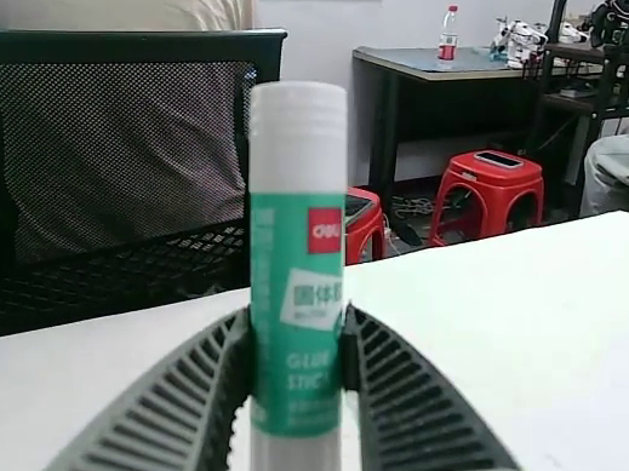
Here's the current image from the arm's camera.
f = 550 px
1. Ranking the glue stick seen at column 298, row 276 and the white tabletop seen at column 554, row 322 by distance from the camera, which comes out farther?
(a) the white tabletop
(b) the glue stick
(a)
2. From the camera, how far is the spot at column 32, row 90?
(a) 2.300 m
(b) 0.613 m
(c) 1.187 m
(b)
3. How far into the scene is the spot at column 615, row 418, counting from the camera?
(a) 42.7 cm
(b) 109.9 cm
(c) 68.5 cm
(a)
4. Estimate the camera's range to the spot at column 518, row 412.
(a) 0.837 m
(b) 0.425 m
(b)
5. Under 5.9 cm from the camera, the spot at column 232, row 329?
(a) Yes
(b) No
(b)
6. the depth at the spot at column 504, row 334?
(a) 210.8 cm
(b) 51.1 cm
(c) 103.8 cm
(b)
